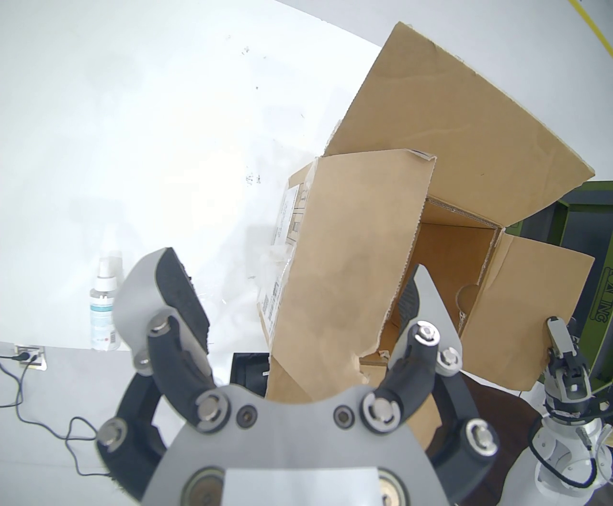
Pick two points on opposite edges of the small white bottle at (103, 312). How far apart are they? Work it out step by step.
Real size ~ 13.8 cm
Edge pixels: (101, 258), (105, 350)
Apparent size = sqrt((105 - 101)**2 + (350 - 258)**2) = 92 px
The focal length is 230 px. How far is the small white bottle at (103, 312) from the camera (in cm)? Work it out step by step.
Depth = focal length * real size / apparent size = 230 * 13.8 / 92 = 34.5 cm
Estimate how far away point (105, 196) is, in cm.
32.1
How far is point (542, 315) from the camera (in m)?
0.306
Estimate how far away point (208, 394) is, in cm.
6.1
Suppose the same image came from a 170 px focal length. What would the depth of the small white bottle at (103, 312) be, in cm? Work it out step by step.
Depth = focal length * real size / apparent size = 170 * 13.8 / 92 = 25.5 cm
